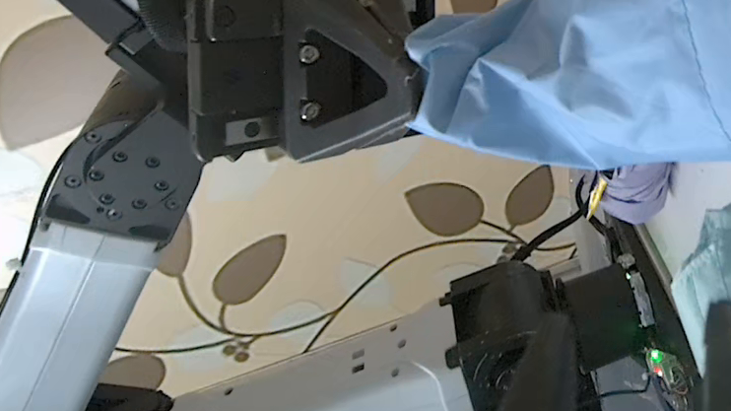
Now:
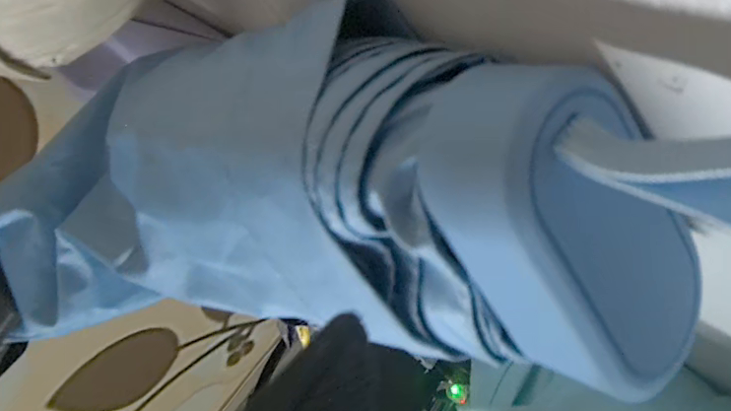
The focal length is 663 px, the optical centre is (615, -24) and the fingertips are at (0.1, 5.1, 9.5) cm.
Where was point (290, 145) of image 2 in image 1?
out of view
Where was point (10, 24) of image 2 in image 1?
out of view
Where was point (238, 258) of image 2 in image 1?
[655, 32]
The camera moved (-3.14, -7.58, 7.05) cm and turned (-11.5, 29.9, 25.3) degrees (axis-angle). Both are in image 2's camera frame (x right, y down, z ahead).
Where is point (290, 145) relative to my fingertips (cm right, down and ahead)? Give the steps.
Match in image 1: out of view, so can't triangulate
Depth ~ 11.2 cm
Right of the camera ~ -5.5 cm
Down from the camera ~ 2.7 cm
Offset = (right, down, depth) - fingertips = (-5.5, 2.7, 11.2) - (0.1, 5.1, 9.5) = (-5.6, -2.4, 1.7) cm
Would the fingertips close on that exact spot? no
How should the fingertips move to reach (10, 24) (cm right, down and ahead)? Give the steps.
Match in image 1: out of view, so can't triangulate
Depth ~ 14.3 cm
Right of the camera = (x - centre x) * depth / focal length = (10 - 615) * 14.3 / 663 = -13.0 cm
Down from the camera = (y - centre y) * depth / focal length = (24 - (-24)) * 14.3 / 663 = 1.0 cm
Offset = (right, down, depth) - fingertips = (-13.0, 1.0, 14.3) - (0.1, 5.1, 9.5) = (-13.1, -4.1, 4.8) cm
Would the fingertips close on that exact spot? no
